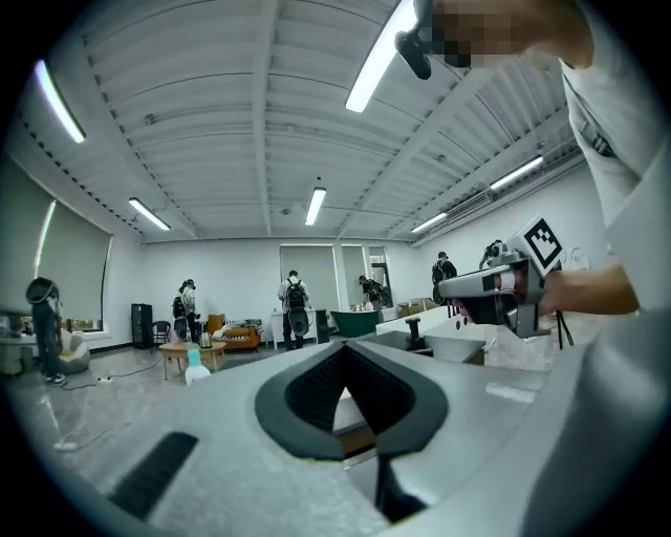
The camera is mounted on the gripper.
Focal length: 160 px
Query: I'd like to know the distance between point (x=329, y=302) and point (x=296, y=226). Give it in m. Round it.
Result: 2.3 m
Query: Where in the image do you see any ceiling strip lights, and how far from the camera (in m)?
Result: (x=316, y=207), 2.8 m
